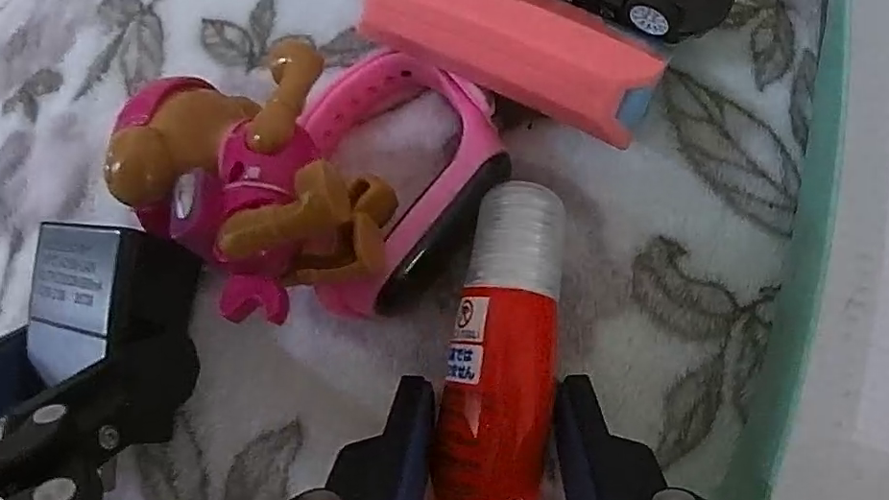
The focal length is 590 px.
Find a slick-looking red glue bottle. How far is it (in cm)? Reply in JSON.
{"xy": [494, 393], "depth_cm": 11.0}
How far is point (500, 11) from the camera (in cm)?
11.7
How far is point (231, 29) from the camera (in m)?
0.168
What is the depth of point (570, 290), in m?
0.135
